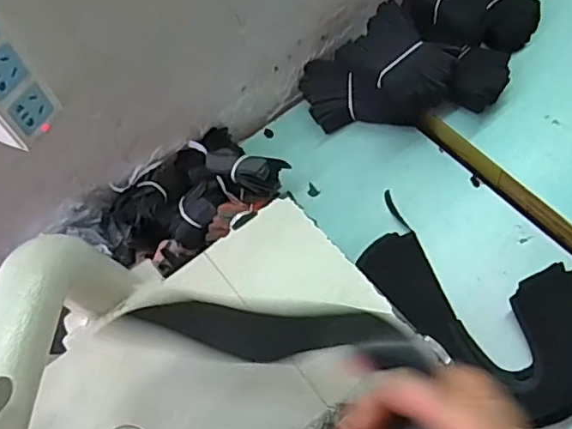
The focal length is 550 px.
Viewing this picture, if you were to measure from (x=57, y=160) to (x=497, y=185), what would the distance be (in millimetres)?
485

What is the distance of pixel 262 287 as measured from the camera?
0.47m

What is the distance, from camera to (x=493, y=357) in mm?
533

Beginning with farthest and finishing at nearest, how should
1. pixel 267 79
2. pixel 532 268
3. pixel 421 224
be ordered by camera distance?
pixel 267 79, pixel 421 224, pixel 532 268

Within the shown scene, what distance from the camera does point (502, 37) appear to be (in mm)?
685

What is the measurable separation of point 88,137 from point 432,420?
44.5cm

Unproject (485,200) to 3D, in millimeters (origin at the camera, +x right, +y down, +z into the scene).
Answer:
(239, -17, 623)

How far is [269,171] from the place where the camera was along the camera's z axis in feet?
2.06

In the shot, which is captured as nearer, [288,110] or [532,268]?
[532,268]

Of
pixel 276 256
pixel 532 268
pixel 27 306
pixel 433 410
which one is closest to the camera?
pixel 433 410

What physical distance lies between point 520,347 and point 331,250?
0.23 meters

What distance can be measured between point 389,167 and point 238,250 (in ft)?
0.85

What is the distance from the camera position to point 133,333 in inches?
18.37

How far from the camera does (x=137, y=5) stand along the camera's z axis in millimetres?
513

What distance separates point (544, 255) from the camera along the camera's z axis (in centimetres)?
57.1

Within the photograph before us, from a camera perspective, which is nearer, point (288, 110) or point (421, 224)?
point (421, 224)

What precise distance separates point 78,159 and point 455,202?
16.34 inches

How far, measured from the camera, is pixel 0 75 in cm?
44.4

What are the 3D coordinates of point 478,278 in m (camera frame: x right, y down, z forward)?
(0.213, 0.071, 0.579)

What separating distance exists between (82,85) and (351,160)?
309mm

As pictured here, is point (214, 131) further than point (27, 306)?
Yes

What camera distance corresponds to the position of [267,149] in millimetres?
702

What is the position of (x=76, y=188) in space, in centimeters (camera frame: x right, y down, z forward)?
(-22.0, -2.8, 62.5)
